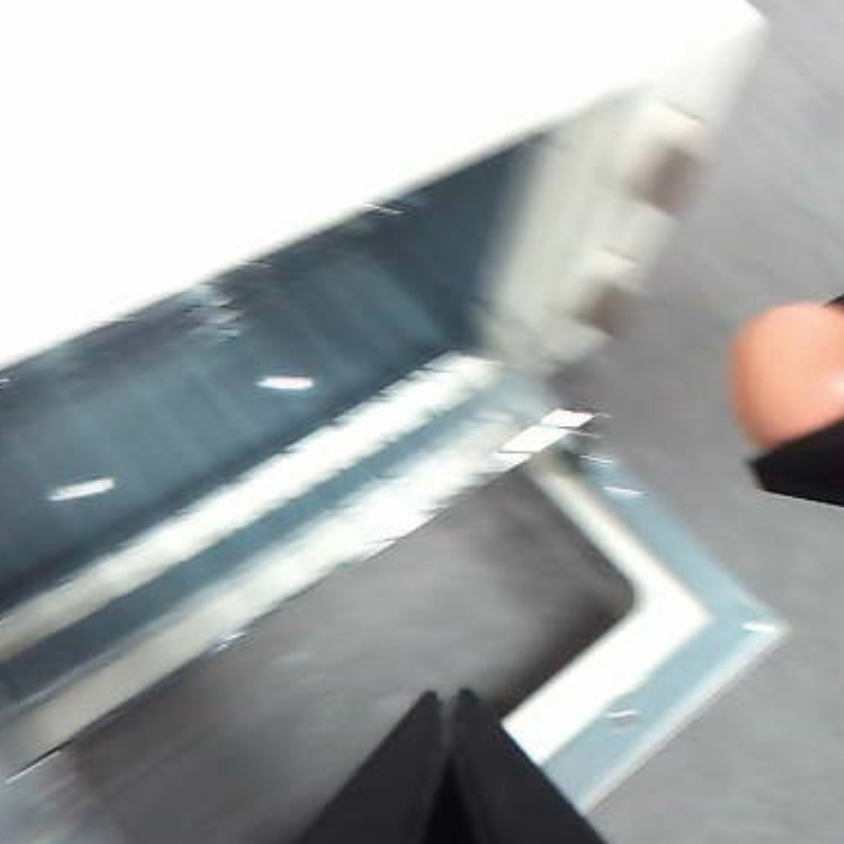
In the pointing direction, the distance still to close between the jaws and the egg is 11.5 centimetres.
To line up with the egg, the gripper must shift right.
